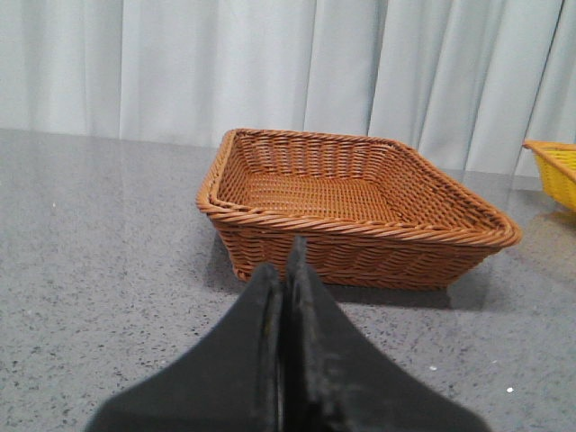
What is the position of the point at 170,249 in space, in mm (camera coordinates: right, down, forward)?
(-103, 47, 385)

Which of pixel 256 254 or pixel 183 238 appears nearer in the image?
pixel 256 254

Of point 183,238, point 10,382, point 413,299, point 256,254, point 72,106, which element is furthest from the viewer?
point 72,106

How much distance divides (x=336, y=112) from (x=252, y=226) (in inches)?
20.19

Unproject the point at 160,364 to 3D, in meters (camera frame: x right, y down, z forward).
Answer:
(-0.071, 0.094, 0.247)

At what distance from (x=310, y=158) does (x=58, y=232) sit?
331 mm

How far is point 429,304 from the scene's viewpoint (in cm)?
34.1

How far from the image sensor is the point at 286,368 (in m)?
0.09

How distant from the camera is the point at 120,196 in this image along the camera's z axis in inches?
19.77

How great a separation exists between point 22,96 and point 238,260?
24.36 inches

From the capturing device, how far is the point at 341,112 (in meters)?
0.77

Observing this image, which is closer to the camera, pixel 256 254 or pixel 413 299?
pixel 256 254

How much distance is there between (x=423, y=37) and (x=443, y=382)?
0.62 m

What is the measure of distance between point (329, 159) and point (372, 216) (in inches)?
6.04

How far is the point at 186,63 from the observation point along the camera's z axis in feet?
2.43

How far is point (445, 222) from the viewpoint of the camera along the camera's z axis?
41.1 cm

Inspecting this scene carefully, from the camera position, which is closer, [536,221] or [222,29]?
[536,221]

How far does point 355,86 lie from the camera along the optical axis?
75.9 centimetres

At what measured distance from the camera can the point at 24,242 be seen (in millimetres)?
371

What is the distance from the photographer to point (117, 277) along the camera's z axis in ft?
1.09

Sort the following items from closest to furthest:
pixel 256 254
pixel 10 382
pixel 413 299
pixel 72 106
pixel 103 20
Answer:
pixel 10 382 → pixel 256 254 → pixel 413 299 → pixel 103 20 → pixel 72 106

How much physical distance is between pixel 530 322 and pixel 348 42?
1.767 ft

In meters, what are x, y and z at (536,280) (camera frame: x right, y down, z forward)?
(0.224, 0.076, 0.402)
